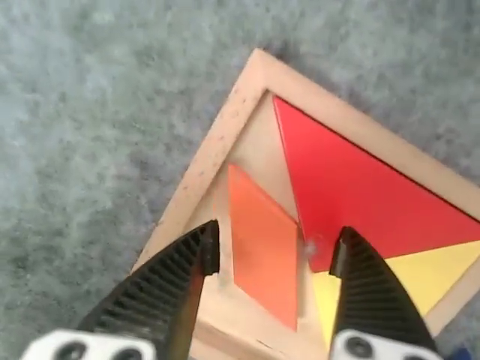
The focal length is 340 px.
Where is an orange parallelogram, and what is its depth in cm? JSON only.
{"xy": [262, 247], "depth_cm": 13.3}
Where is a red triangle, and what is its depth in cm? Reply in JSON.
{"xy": [360, 196], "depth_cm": 12.5}
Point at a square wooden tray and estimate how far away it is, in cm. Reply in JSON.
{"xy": [217, 143], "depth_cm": 12.4}
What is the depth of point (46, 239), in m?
0.15
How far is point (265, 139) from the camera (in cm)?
12.4
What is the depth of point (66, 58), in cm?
12.7
